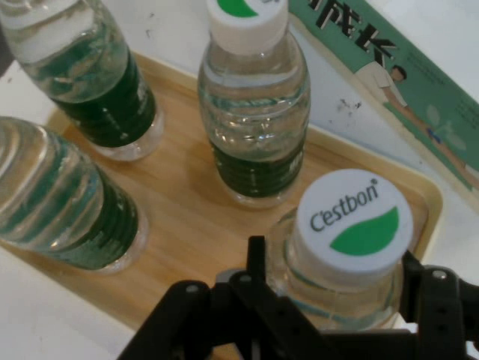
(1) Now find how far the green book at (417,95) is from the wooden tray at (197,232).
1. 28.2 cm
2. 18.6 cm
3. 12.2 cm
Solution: 2
